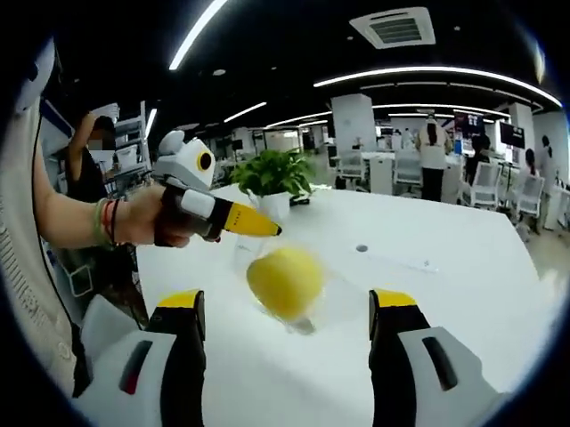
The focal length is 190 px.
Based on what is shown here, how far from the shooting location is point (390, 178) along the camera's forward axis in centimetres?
273.0

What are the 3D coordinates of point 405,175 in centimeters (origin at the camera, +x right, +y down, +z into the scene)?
(193.3, -56.8, 256.8)

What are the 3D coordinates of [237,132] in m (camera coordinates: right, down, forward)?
(-1.601, -2.562, 5.680)

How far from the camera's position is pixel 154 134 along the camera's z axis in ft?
13.818

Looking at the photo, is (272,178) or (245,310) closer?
(245,310)

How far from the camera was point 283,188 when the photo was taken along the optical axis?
2.604ft

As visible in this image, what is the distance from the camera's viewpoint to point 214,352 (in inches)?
10.61

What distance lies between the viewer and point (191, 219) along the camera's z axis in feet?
0.603

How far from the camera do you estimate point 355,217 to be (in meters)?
0.771

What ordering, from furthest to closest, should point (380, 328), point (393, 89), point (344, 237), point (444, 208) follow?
point (393, 89)
point (444, 208)
point (344, 237)
point (380, 328)

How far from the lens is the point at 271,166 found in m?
0.760

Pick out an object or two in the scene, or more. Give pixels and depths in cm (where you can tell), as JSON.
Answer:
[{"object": "potted plant", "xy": [272, 174], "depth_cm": 76.0}, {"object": "white table", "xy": [464, 268]}, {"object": "yellow silicone block", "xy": [285, 283], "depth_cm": 17.1}]

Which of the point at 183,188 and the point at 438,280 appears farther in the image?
the point at 438,280

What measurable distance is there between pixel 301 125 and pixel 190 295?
6.018 m

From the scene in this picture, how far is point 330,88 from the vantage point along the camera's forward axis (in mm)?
4380

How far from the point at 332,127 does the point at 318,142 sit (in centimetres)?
66.0

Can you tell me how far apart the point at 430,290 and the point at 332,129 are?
5681 mm

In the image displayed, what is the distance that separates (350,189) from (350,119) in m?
2.794
